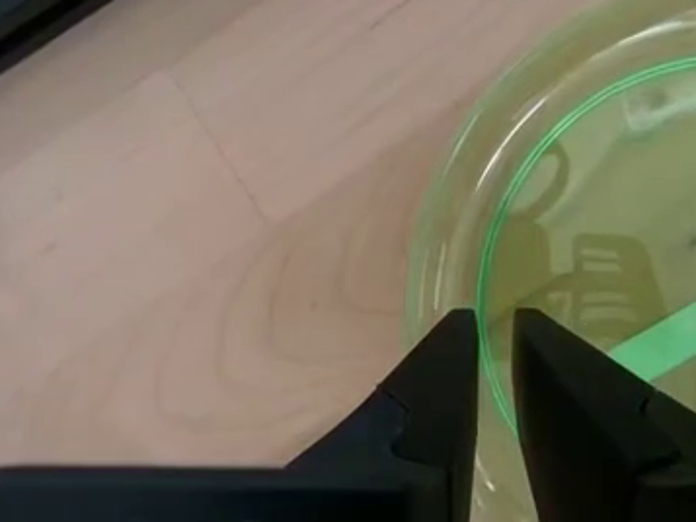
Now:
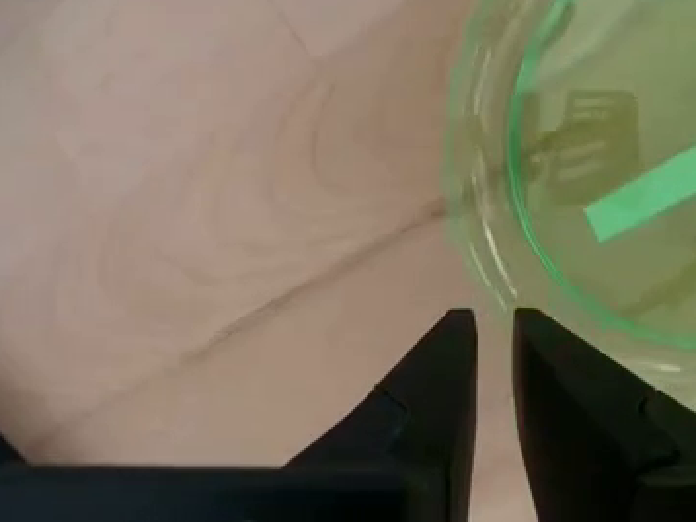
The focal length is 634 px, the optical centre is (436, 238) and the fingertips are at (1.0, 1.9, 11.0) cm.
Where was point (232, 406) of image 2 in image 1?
out of view
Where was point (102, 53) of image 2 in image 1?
[50, 217]
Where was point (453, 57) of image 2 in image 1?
[417, 217]
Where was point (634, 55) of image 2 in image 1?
[612, 206]
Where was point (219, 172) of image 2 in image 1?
[166, 338]
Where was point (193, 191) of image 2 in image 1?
[138, 359]
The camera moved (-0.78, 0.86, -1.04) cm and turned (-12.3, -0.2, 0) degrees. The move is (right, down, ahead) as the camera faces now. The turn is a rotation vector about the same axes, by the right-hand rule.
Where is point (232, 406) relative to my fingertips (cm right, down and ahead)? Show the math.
In image 1: out of view, so can't triangulate
Depth by eye ≈ 18.0 cm
Right of the camera = (x - centre x) × depth / focal length = (232 - 436) × 18.0 / 634 = -5.8 cm
Down from the camera = (y - centre y) × depth / focal length = (406 - 238) × 18.0 / 634 = 4.8 cm
From the fingertips = (right, down, depth) - fingertips = (-5.8, 4.8, 18.0) - (1.0, 1.9, 11.0) = (-6.8, 2.9, 7.0) cm
Would the fingertips close on that exact spot? no
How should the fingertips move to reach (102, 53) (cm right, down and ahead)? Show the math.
In image 1: (50, 217)
Lens distortion: small
With the camera's turn undone = (50, 217) rotated by (12.3, 0.2, 0) degrees = (41, 78)
Shift in x = 41 - 102 = -61 px
Pixels from centre = 41 - 436 = -395 px
Depth = (focal length × move right - pixels from centre × move ahead) / shift = (634 × (-0.78) - (-395) × (-1.04)) / (-61) = (-494.52 - 410.8) / (-61) = -905.32 / (-61) = 14.8 cm
Right of the camera = (x - centre x) × depth / focal length = (102 - 436) × 14.8 / 634 = -7.8 cm
Down from the camera = (y - centre y) × depth / focal length = (53 - 238) × 14.8 / 634 = -4.3 cm
From the fingertips = (right, down, depth) - fingertips = (-7.8, -4.3, 14.8) - (1.0, 1.9, 11.0) = (-8.8, -6.2, 3.8) cm
Would the fingertips close on that exact spot? no
